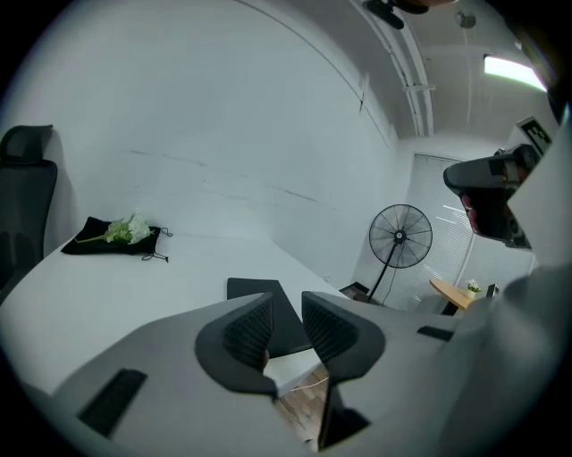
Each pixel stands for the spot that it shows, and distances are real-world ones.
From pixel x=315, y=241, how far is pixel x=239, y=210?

25.4 inches

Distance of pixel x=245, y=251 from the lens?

21.9 inches

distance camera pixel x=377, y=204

63.4 inches

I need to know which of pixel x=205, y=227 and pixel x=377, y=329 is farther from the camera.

pixel x=205, y=227

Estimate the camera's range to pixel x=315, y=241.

41.2 inches

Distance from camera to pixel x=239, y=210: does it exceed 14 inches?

yes

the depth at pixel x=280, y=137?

24.3 inches

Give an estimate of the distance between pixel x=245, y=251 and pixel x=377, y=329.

21.9 inches

